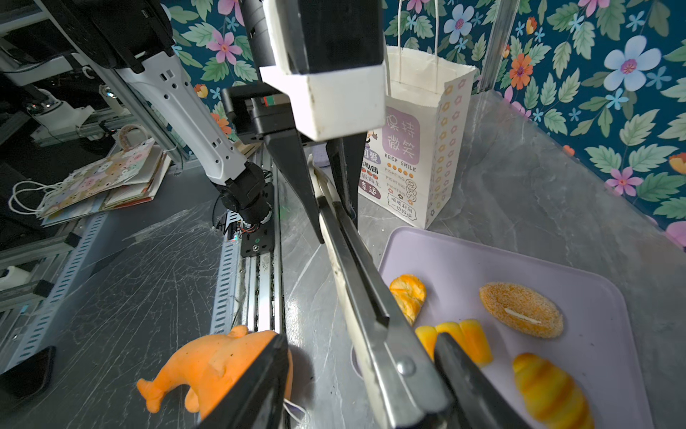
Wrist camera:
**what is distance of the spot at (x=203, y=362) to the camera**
337 mm

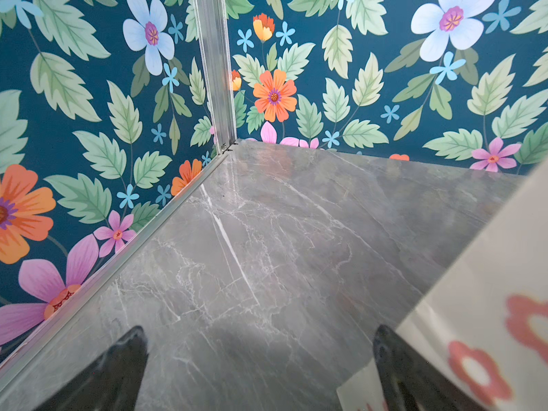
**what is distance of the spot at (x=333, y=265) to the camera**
235 mm

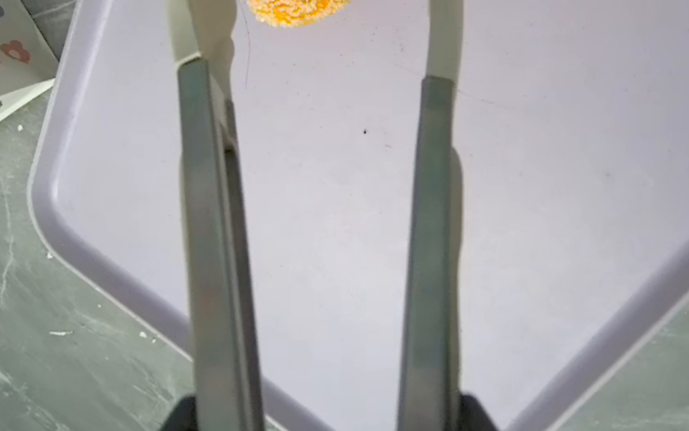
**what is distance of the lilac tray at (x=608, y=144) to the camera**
208 mm

